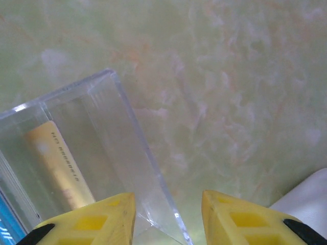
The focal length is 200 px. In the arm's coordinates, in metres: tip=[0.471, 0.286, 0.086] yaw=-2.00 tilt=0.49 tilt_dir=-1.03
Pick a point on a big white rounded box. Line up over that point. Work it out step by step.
Big white rounded box: pixel (306, 196)
Going straight down, the gripper lands at: (143, 166)
Offset right in the picture ≈ 0.149 m
Offset up in the picture ≈ -0.039 m
Picture right, in the arm's axes = (cos(yaw), sin(yaw)) = (cos(-2.00), sin(-2.00)) = (-0.416, -0.909)
Picture up, in the arm's axes = (-sin(yaw), cos(yaw)) = (0.909, -0.416)
Move = offset right * picture right + offset up * picture up = 0.149 * (-0.416, -0.909) + (-0.039) * (0.909, -0.416) = (-0.097, -0.119) m
Goal = tip + move = (0.471, 0.286) + (-0.097, -0.119) = (0.374, 0.167) m
Distance to move = sqrt((-0.097)^2 + (-0.119)^2) = 0.154 m
Lined up already (within 0.02 m)? 0.154 >= 0.02, so no
